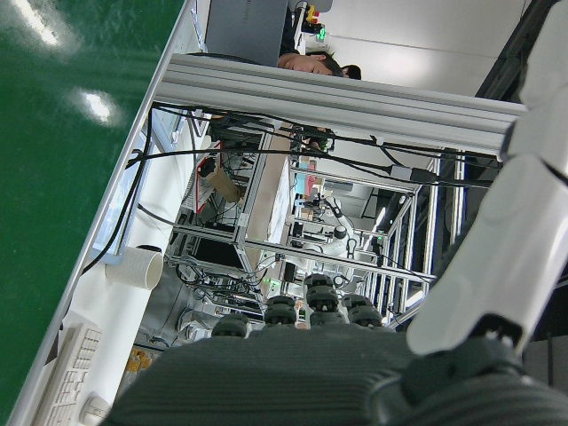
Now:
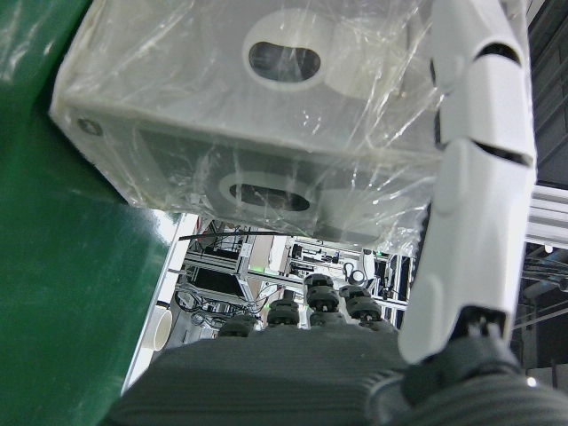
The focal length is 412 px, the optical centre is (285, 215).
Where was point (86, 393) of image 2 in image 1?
[50, 212]
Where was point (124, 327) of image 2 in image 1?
[87, 174]
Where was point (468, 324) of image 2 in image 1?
on the gripper
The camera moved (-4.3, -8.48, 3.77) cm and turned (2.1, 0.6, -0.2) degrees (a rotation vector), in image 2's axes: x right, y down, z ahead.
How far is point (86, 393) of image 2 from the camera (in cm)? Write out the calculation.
In image 1: (50, 212)
Lens distortion: small
Corrected for the turn = (50, 212) rotated by (-2.1, -0.6, 0.2) degrees = (44, 226)
Parallax in y = 226 - 393 = -167 px
Pixels from centre = 226 - 215 = 11 px
Depth = (focal length * move down - pixels from centre * move ahead) / parallax = (412 * (-8.48) - 11 * 3.77) / (-167) = (-3493.76 - 41.47) / (-167) = -3535.23 / (-167) = 21.2 cm
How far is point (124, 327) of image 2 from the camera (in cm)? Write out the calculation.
In image 1: (87, 174)
Lens distortion: small
Corrected for the turn = (87, 174) rotated by (-2.1, -0.6, 0.2) degrees = (82, 188)
Parallax in y = 188 - 327 = -139 px
Pixels from centre = 188 - 215 = -27 px
Depth = (focal length * move down - pixels from centre * move ahead) / parallax = (412 * (-8.48) - (-27) * 3.77) / (-139) = (-3493.76 - (-101.79)) / (-139) = -3391.97 / (-139) = 24.4 cm
